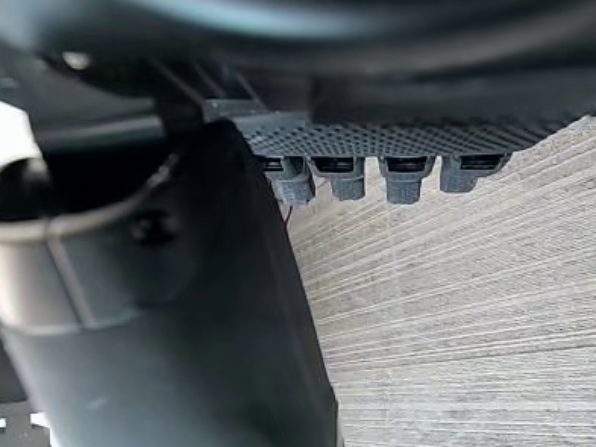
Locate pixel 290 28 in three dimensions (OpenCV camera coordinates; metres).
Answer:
(-0.001, -0.021, 0.053)

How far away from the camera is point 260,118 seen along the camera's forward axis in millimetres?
77

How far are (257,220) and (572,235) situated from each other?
26.15 inches

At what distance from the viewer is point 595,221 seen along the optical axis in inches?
22.63

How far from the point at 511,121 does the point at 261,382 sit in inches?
2.17

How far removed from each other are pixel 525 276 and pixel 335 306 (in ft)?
1.643

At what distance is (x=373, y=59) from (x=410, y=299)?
2.783 feet

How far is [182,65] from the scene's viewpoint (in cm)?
6.1

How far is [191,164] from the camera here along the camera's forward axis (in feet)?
0.197

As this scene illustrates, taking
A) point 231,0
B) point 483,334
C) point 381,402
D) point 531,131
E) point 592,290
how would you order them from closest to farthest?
point 231,0, point 531,131, point 592,290, point 483,334, point 381,402

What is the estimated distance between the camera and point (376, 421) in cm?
92.0

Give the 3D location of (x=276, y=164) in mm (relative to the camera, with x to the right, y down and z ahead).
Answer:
(-5, -14, 111)

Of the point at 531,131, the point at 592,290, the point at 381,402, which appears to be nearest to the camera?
the point at 531,131

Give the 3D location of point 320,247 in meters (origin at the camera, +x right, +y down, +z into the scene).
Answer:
(0.056, 0.059, 1.134)

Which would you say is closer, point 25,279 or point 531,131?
point 25,279

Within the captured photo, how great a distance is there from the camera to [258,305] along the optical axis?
61 millimetres

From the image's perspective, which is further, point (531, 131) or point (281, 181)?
point (281, 181)

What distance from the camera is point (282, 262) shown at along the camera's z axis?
0.070 m

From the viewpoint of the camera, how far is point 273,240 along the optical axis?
6.9cm

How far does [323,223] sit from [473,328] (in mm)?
493

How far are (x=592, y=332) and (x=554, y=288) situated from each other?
0.081 m

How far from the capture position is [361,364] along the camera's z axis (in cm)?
97.1

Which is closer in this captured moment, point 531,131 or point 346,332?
point 531,131
